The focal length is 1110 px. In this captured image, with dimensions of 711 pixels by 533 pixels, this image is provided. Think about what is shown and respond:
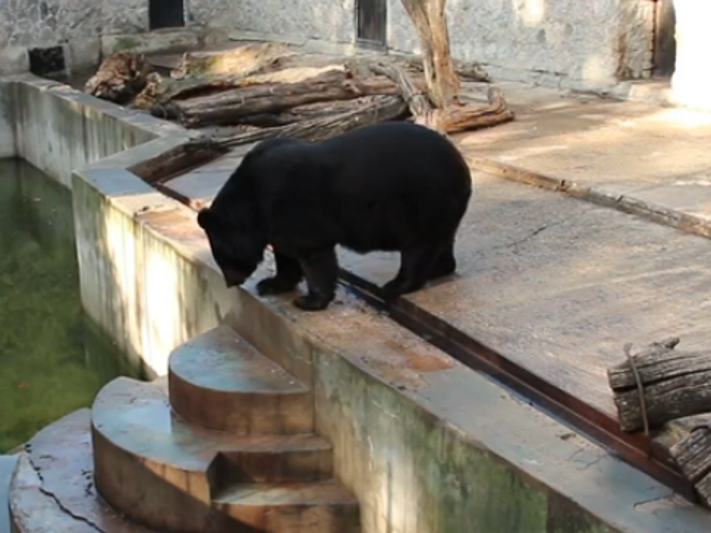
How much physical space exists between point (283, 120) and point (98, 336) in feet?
11.1

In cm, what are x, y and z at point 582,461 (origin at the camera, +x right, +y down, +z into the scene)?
(76, 66, 377)

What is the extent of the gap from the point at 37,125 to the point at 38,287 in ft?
17.9

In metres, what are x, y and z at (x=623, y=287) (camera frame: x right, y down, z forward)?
(1.33, 0.11, 5.58)

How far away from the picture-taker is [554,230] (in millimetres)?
6809

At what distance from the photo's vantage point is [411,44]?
629 inches

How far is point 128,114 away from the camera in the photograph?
12.9m

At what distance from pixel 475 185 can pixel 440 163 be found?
307cm

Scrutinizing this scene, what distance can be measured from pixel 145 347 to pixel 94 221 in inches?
55.2

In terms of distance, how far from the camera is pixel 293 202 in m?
5.15

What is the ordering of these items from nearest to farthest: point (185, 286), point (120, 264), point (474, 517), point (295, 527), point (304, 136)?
1. point (474, 517)
2. point (295, 527)
3. point (185, 286)
4. point (120, 264)
5. point (304, 136)

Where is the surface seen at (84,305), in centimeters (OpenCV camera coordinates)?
(-247, 35, 998)

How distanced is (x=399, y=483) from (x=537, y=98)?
861 cm

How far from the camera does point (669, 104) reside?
1159 centimetres

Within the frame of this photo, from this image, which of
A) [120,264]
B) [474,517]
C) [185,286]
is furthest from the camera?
[120,264]

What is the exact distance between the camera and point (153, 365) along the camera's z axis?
8.04 metres

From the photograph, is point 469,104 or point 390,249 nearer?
point 390,249

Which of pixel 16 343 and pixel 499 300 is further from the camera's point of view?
pixel 16 343

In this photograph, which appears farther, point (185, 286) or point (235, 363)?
point (185, 286)

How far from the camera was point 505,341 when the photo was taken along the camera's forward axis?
193 inches

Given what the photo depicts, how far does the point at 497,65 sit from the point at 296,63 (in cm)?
298

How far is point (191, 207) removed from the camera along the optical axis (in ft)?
27.5

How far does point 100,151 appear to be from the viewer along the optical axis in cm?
1347
